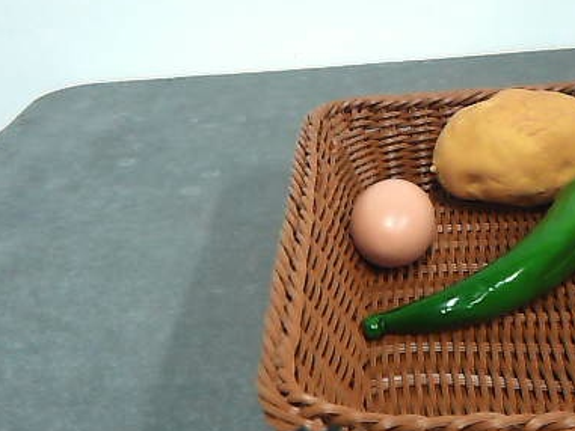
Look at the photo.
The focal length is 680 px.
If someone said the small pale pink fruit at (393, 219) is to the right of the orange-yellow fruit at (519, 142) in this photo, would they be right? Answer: no
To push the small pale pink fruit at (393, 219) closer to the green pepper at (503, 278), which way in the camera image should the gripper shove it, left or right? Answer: right
